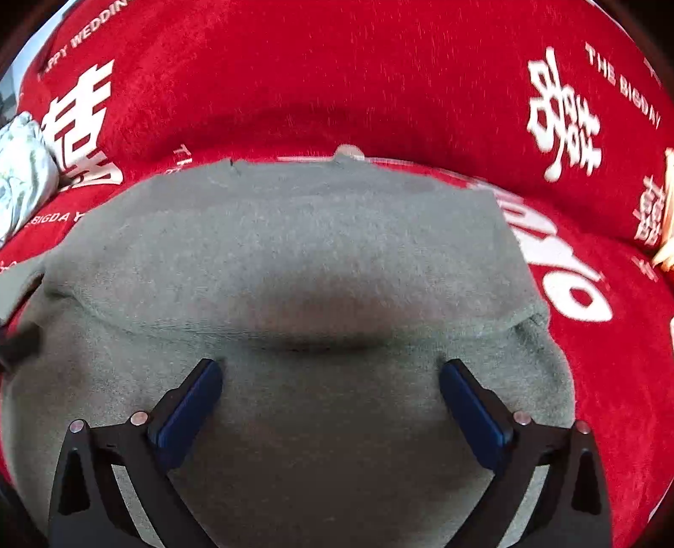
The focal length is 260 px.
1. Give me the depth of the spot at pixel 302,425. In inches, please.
3.6 in
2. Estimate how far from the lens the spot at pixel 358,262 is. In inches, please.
6.2 in
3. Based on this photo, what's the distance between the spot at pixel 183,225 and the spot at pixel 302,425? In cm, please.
17.5 cm
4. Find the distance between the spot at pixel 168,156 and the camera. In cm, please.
32.7 cm
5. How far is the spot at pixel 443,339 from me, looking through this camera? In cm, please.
11.5 cm
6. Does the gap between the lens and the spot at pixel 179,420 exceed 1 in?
Yes
